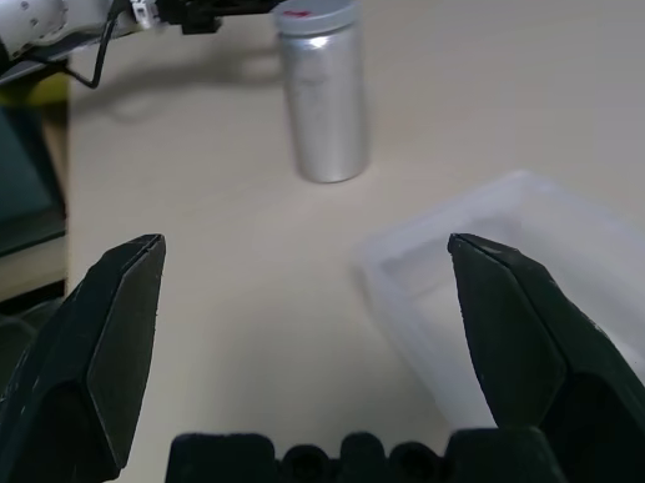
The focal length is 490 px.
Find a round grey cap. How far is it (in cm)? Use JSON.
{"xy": [316, 11], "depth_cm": 28.4}
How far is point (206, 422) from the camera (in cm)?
20.9
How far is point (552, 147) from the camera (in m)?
0.32
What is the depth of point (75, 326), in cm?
8.4
